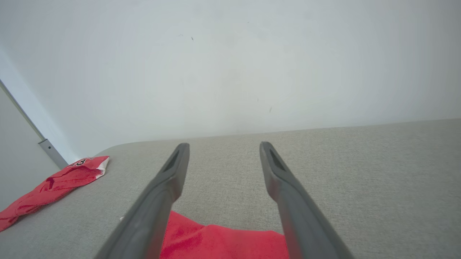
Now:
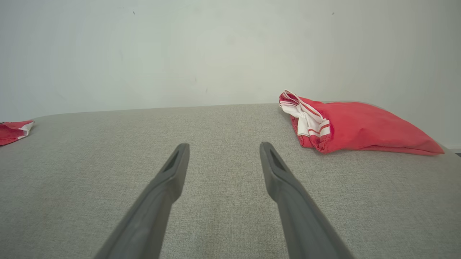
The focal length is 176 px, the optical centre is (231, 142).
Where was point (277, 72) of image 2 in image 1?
[364, 82]
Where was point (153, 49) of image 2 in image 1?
[213, 73]
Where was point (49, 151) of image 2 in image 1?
[123, 200]
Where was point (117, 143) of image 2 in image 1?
[188, 195]
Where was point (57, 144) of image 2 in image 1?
[130, 191]
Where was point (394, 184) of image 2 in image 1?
out of view
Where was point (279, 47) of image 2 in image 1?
[367, 52]
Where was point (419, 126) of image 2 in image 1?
out of view
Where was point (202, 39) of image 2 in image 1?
[266, 56]
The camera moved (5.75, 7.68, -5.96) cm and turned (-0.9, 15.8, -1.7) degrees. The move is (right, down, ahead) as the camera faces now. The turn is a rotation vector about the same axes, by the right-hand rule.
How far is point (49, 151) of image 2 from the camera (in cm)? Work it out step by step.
In image 1: (123, 200)
Lens distortion: too large to triangulate
Depth: about 30.9 cm
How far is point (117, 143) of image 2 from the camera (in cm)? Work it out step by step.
In image 1: (188, 195)
Lens distortion: small
Without the rotation = (188, 195) rotated by (0.9, -15.8, 1.7) degrees = (130, 196)
Disparity in y = 196 - 143 = 53 px
Pixels from centre = 196 - 142 = 54 px
Depth = (focal length * move down - pixels from centre * move ahead) / disparity = (176 * 7.68 - 54 * (-5.96)) / 53 = (1351.68 - (-321.84)) / 53 = 1673.52 / 53 = 31.6 cm
